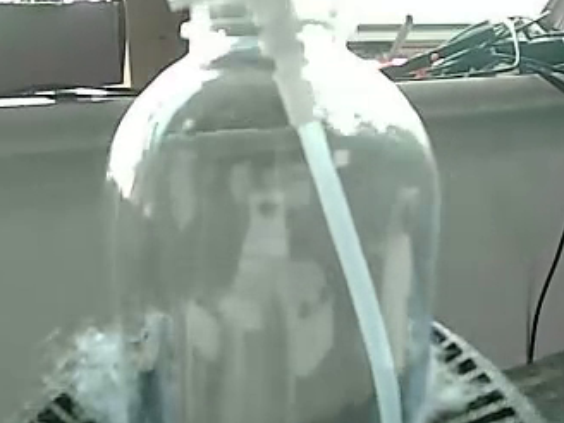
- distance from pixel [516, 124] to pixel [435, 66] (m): 0.087
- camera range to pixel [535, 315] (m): 0.738
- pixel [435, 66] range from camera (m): 0.688
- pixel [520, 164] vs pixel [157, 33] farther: pixel [520, 164]
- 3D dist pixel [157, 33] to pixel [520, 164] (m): 0.348
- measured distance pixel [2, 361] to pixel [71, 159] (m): 0.134
